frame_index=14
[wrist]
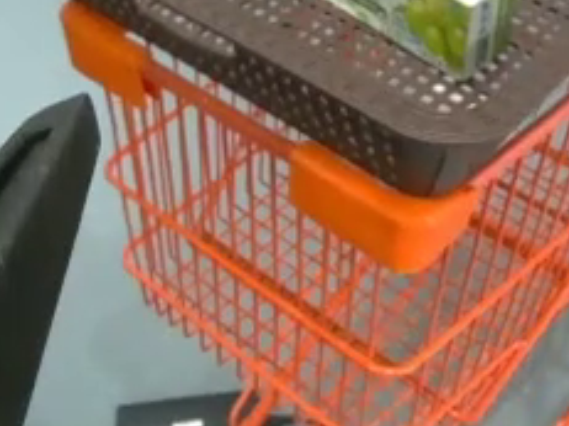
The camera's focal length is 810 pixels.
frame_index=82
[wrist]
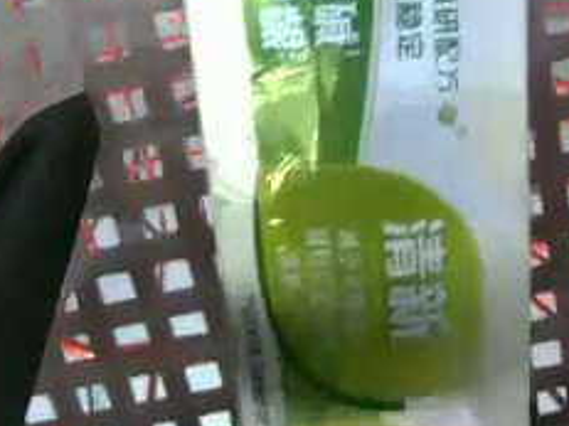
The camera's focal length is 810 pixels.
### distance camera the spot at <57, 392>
It's about 6.9 inches away.

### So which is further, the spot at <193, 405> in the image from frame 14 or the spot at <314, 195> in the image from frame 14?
The spot at <193, 405> in the image from frame 14.

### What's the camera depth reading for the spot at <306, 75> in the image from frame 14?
12.3 inches or so.

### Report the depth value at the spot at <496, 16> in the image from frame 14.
Around 15.5 inches.

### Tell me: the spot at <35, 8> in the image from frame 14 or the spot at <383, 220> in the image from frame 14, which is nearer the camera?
The spot at <383, 220> in the image from frame 14 is closer.

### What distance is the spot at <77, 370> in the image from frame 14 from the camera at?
Depth: 52.0 inches.

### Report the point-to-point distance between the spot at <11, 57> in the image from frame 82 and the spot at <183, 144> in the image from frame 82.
approx 1.4 inches

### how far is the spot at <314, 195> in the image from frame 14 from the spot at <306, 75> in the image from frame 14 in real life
3.9 inches or so.

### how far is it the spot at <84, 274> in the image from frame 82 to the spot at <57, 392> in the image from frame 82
Best guess: 1.1 inches.

